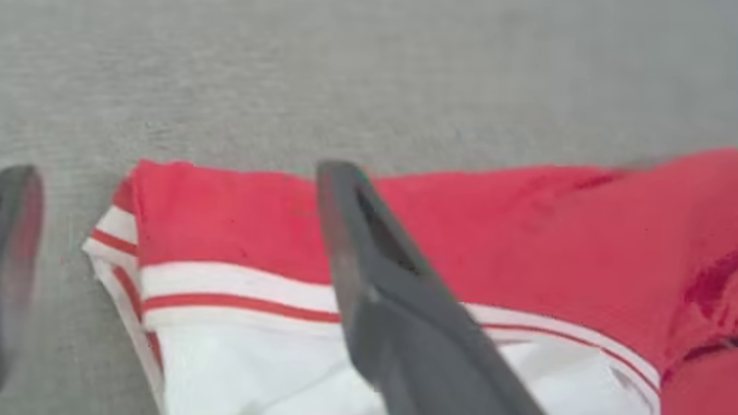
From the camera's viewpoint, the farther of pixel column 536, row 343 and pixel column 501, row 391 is pixel column 536, row 343.
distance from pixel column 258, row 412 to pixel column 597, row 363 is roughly 4.2 inches
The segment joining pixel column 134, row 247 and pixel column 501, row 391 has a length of 7.6 inches.
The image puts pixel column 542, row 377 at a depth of 9.7 inches.
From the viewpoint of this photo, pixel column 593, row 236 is 11.0 inches away.
